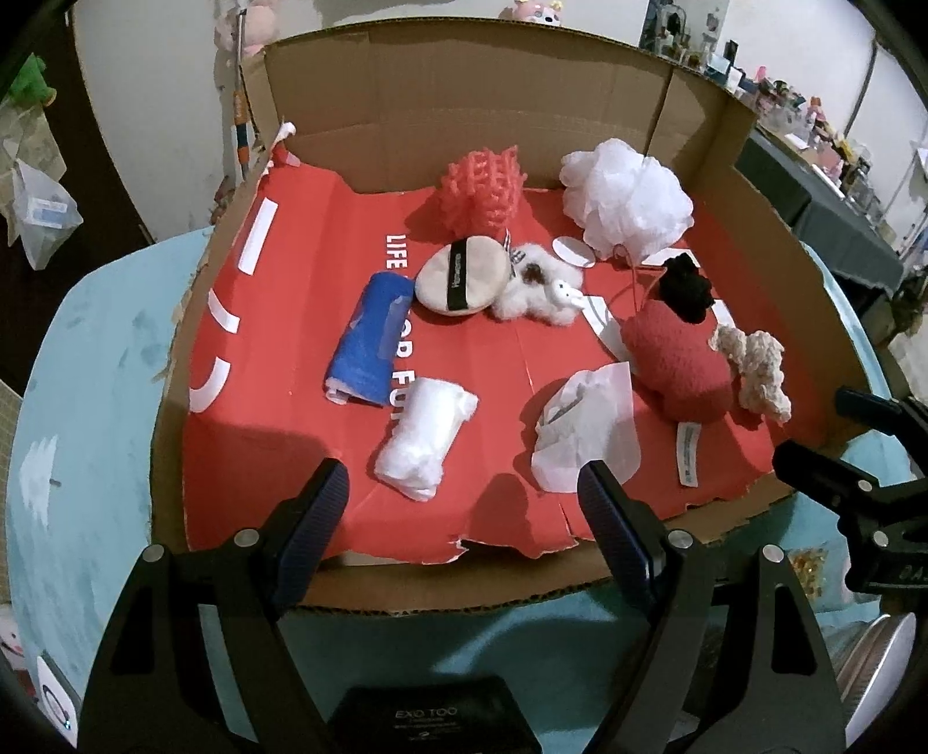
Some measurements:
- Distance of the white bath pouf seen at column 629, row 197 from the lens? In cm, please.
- Roughly 18.5 cm from the viewpoint.
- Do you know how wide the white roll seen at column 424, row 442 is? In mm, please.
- 23 mm wide.
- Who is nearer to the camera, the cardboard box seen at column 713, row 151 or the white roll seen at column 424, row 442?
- Pretty sure it's the white roll.
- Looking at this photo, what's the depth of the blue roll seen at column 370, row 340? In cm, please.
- 16.2 cm, roughly.
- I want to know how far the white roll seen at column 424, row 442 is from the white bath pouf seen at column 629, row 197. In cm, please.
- 18.6 cm or so.
